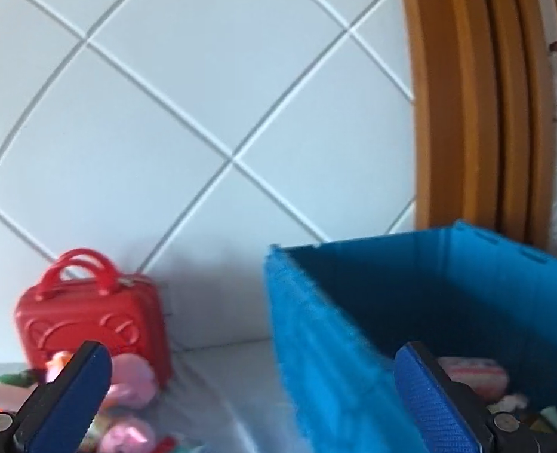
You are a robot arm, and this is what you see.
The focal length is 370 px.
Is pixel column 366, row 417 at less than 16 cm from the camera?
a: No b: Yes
a
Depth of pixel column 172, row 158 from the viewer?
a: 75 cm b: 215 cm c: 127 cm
a
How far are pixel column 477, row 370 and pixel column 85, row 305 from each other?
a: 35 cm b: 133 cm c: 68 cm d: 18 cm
c
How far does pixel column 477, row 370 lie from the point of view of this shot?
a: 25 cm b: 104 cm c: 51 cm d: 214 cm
c
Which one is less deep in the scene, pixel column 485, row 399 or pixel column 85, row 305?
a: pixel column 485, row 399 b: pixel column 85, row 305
a
